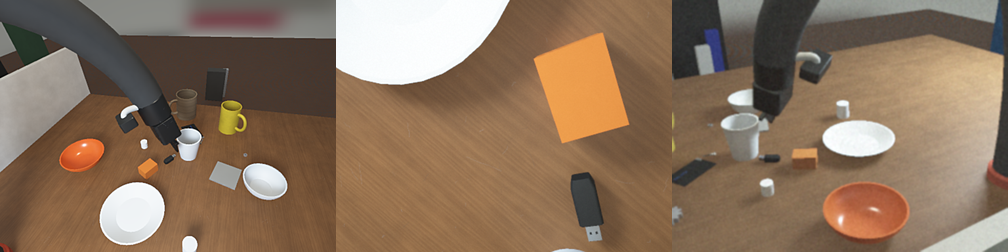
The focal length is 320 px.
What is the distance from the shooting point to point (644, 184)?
0.198m

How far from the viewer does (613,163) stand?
19.7 cm

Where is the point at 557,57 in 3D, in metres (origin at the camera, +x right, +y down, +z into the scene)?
(0.026, -0.034, 0.160)

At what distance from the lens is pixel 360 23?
193 mm

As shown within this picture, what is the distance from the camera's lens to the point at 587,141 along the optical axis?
0.196 m

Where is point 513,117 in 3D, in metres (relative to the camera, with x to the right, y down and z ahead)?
(0.006, -0.005, 0.200)

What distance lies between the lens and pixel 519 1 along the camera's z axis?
0.182m

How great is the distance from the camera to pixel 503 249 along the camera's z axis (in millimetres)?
227

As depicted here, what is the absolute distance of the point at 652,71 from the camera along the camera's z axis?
7.11 inches

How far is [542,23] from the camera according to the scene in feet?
0.601

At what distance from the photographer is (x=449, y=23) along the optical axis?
0.182m

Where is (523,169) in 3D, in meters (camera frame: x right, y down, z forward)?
(0.012, 0.029, 0.208)
